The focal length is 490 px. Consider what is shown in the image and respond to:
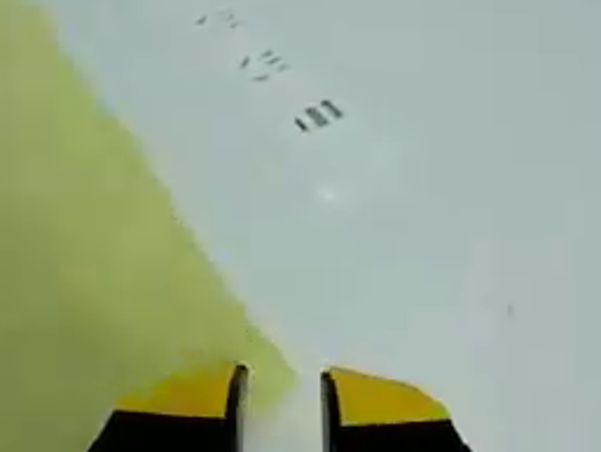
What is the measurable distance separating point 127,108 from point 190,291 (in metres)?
0.096

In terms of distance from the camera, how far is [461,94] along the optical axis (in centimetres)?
26.2

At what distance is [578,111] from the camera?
0.913 feet

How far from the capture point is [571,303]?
0.210m

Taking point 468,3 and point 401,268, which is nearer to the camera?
point 401,268

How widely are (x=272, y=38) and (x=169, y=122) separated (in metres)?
0.081

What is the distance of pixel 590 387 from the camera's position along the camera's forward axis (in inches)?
7.47

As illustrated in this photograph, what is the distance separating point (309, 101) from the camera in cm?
24.0

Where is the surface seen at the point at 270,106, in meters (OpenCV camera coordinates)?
(-0.015, -0.057, 0.234)

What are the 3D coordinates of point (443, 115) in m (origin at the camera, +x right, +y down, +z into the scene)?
(0.077, -0.057, 0.252)

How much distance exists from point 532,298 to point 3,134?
25.1 cm

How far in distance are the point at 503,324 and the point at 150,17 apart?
240 millimetres

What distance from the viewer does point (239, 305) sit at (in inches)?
7.28

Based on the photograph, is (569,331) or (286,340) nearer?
(286,340)

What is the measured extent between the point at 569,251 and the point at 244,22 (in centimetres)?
21.5

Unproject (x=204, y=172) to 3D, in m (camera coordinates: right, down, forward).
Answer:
(-0.041, -0.023, 0.210)

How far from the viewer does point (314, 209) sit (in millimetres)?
211

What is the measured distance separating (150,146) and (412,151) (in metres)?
0.124

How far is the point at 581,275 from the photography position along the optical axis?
0.218m

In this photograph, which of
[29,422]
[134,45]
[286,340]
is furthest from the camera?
[134,45]

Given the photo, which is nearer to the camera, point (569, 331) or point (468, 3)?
point (569, 331)

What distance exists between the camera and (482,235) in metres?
0.220

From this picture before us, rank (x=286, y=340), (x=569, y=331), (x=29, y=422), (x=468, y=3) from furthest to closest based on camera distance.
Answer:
(x=468, y=3) → (x=569, y=331) → (x=286, y=340) → (x=29, y=422)
